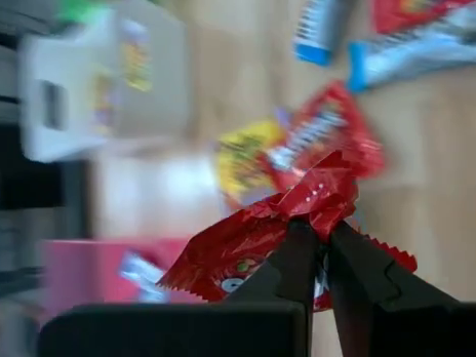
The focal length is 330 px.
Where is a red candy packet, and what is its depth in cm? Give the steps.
Location: (328, 129)
Opposite edges: (272, 176), (364, 122)
Size in the image = √((364 − 272)² + (176 − 122)²) = 107 px
True size ≈ 7.3 cm
Depth = focal length × true size ÷ size in the image = 330 × 7.3 ÷ 107 = 22.5 cm
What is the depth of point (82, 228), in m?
0.46
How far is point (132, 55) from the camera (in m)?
0.27
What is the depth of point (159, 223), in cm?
35.8
